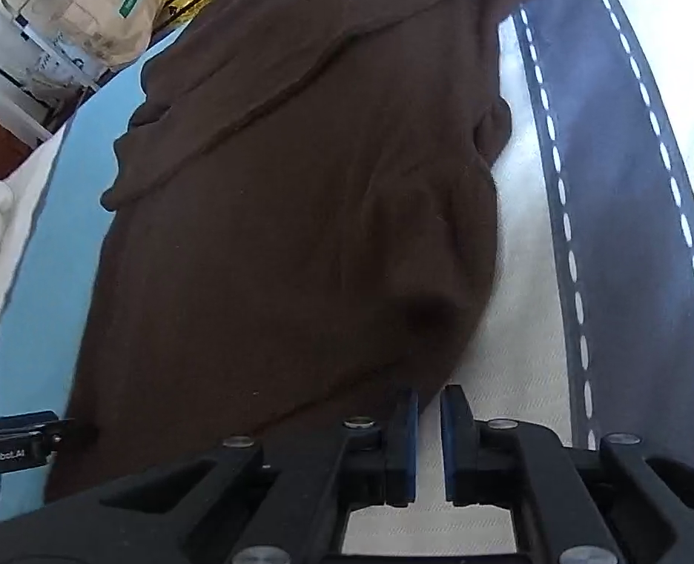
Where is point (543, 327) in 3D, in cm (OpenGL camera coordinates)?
(7.6, -1.8, -20.5)

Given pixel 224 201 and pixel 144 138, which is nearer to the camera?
pixel 224 201

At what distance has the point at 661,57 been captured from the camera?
0.741 feet

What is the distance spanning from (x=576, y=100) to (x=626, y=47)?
0.144ft

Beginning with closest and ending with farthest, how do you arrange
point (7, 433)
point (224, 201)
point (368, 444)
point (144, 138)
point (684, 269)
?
point (368, 444) → point (684, 269) → point (7, 433) → point (224, 201) → point (144, 138)

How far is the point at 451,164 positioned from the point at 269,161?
136mm

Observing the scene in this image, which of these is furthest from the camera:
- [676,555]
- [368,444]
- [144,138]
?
[144,138]

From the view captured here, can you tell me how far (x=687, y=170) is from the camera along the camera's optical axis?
0.196 metres

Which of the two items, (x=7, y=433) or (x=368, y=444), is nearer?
(x=368, y=444)

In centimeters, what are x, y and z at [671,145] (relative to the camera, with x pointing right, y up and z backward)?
(13.9, 6.0, -20.5)

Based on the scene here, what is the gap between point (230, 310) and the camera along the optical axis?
0.988 ft

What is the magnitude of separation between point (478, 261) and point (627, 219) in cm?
6.5

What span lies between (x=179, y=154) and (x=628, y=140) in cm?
32.7

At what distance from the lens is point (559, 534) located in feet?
0.193

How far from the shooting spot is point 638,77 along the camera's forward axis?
0.229 metres

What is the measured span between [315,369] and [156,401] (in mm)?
122

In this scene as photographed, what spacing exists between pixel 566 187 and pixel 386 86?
0.134 meters

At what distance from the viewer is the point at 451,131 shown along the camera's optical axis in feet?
0.873

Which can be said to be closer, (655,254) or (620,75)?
(655,254)

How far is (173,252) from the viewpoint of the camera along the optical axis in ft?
1.184

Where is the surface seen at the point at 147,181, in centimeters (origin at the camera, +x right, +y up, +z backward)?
(-16.5, 8.0, -42.8)

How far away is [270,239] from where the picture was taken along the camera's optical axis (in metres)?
0.311

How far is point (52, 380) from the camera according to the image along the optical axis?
44.5cm
